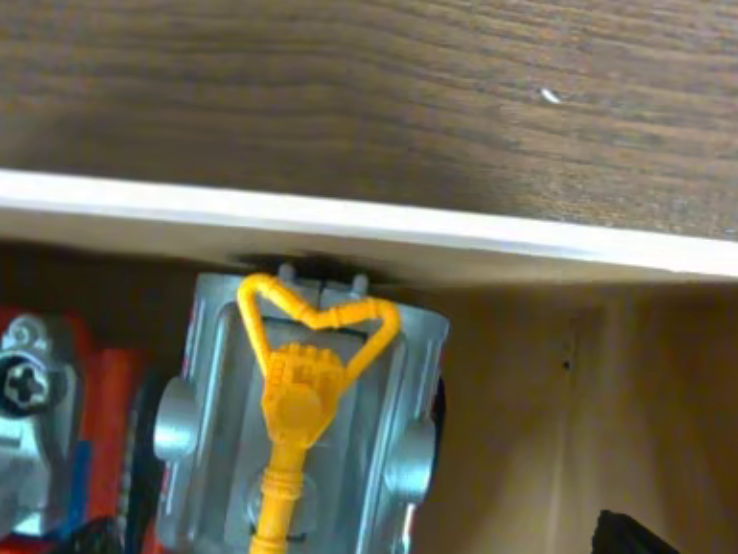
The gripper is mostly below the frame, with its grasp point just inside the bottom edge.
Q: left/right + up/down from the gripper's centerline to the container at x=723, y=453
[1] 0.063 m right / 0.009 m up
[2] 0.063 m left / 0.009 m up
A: 1
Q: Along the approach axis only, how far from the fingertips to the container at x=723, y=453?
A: 0.013 m.
